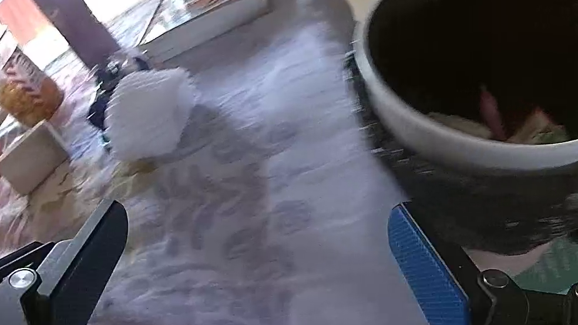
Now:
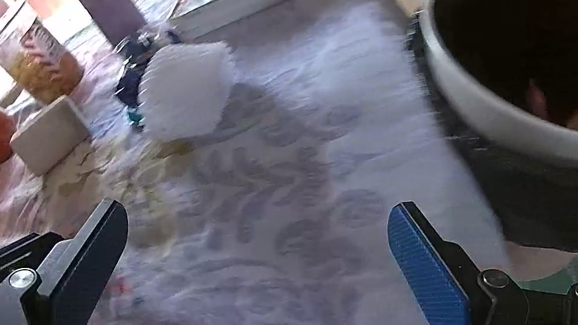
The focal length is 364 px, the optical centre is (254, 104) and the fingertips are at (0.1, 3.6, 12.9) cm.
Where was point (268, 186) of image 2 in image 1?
[216, 199]
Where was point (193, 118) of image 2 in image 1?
[155, 139]
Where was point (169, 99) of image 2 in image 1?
[133, 122]
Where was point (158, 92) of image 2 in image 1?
[123, 117]
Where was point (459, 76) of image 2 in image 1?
[383, 94]
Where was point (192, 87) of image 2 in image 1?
[152, 111]
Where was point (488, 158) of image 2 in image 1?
[410, 169]
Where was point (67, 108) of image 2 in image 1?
[46, 132]
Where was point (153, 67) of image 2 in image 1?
[118, 93]
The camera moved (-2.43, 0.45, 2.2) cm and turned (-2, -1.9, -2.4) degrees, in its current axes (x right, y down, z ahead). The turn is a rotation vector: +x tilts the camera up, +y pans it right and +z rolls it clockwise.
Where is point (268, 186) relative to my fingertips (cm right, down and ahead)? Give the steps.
Match in image 1: (216, 199)
Lens distortion: small
With the camera's turn undone = (216, 199) rotated by (2, 1.9, 2.4) degrees = (225, 184)
Parallax in x = 225 - 268 = -43 px
Pixels from centre = 225 - 254 = -29 px
Depth = (focal length * move right - pixels from centre * move ahead) / parallax = (364 * (-2.43) - (-29) * 2.2) / (-43) = (-884.52 - (-63.8)) / (-43) = -820.72 / (-43) = 19.1 cm
Right of the camera = (x - centre x) * depth / focal length = (268 - 254) * 19.1 / 364 = 0.7 cm
Down from the camera = (y - centre y) * depth / focal length = (186 - 104) * 19.1 / 364 = 4.3 cm
Offset = (right, down, depth) - fingertips = (0.7, 4.3, 19.1) - (0.1, 3.6, 12.9) = (0.6, 0.7, 6.2) cm
Would the fingertips close on that exact spot? no
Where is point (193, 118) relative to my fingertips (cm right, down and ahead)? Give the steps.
Match in image 1: (155, 139)
Lens distortion: too large to triangulate
Estimated depth ≈ 23.6 cm
Right of the camera = (x - centre x) * depth / focal length = (193 - 254) * 23.6 / 364 = -4.0 cm
Down from the camera = (y - centre y) * depth / focal length = (118 - 104) * 23.6 / 364 = 0.9 cm
Offset = (right, down, depth) - fingertips = (-4.0, 0.9, 23.6) - (0.1, 3.6, 12.9) = (-4.1, -2.7, 10.7) cm
Would the fingertips close on that exact spot? no
